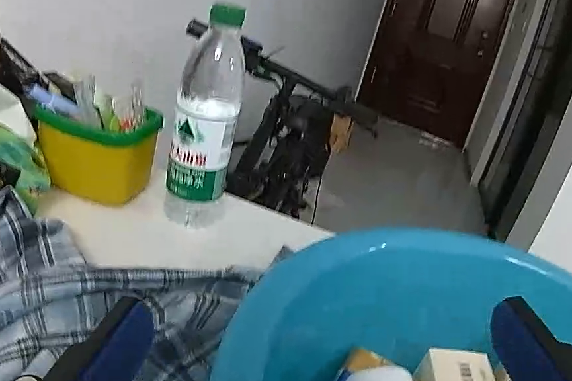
Sweeping your eyes across from the right edge, would the blue plastic basin @ (395, 294) be seen before or after the midpoint? Before
Moving the blue plastic basin @ (395, 294) which way, left or right, would make it less off-centre in the picture? Left
